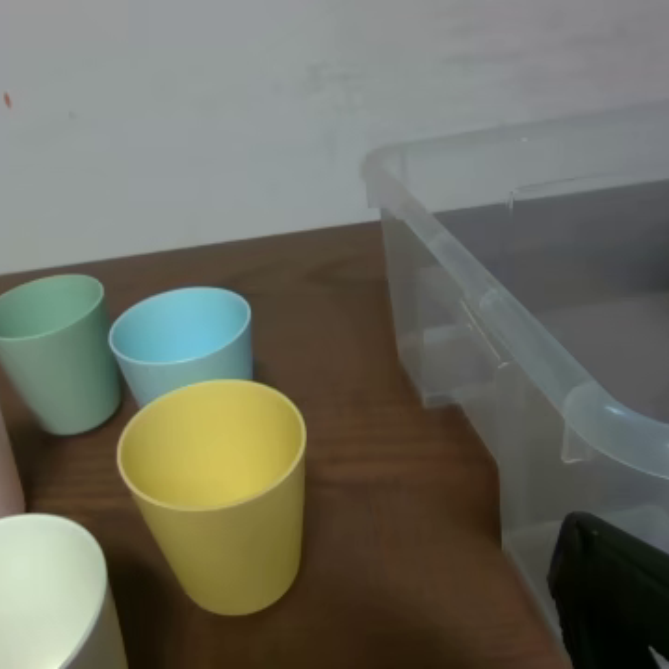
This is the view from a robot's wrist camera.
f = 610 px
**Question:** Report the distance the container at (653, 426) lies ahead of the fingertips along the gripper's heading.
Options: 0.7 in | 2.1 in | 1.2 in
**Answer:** 2.1 in

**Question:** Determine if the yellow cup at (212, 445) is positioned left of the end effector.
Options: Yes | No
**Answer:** Yes

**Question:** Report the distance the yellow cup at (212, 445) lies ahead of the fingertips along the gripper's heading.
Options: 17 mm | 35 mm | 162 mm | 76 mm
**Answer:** 162 mm

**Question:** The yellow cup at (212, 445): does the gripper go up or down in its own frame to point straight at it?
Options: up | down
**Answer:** down

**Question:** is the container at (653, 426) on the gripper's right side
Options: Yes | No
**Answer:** Yes

